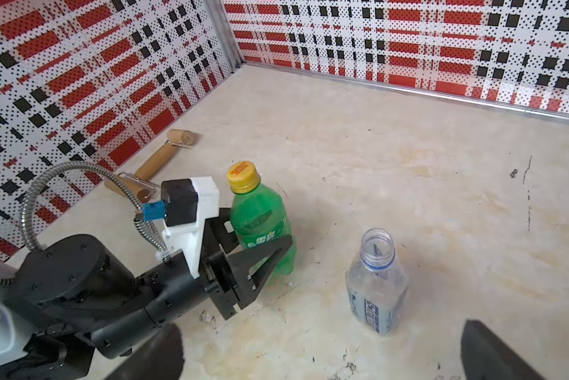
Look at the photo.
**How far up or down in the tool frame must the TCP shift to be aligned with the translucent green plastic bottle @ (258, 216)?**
Down 11.7 cm.

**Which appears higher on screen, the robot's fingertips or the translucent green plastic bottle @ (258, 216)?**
The translucent green plastic bottle @ (258, 216).

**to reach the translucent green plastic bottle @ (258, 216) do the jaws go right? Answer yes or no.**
No.

